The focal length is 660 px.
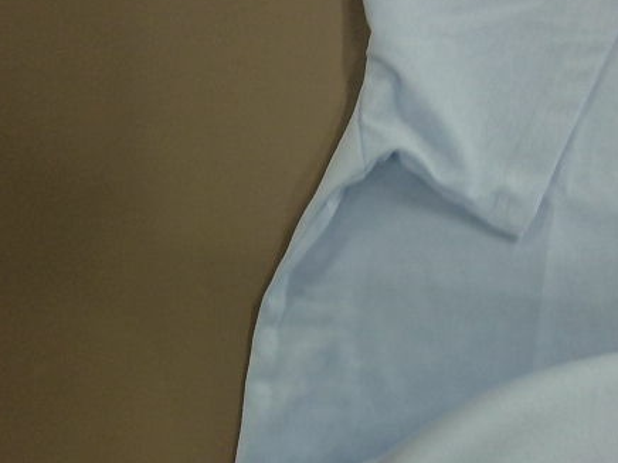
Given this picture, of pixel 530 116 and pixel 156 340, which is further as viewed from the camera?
pixel 530 116

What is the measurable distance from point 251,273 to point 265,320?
0.023m

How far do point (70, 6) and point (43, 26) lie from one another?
0.61 inches

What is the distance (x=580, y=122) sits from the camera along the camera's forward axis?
1.089 feet

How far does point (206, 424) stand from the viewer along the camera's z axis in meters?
0.308

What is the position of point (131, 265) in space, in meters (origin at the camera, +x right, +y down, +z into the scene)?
(-0.083, 0.016, 0.308)

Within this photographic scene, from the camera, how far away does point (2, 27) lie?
0.307 m

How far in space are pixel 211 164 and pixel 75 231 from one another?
0.230 feet

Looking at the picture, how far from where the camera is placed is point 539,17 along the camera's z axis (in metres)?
0.332

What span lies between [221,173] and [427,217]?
4.00 inches

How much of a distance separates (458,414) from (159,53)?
0.210 metres

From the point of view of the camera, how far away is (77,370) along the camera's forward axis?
0.304 meters

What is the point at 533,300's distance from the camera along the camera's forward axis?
1.065 ft

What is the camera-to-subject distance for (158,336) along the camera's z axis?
308mm

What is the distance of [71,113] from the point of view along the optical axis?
12.13 inches

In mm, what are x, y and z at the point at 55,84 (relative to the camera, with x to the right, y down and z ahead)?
(-118, -69, 308)

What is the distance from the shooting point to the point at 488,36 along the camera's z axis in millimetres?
329

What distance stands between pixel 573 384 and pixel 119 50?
254 millimetres

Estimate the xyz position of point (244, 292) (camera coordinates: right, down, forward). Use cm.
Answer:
(-3.1, 2.9, 31.2)

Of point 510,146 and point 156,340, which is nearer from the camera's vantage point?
point 156,340
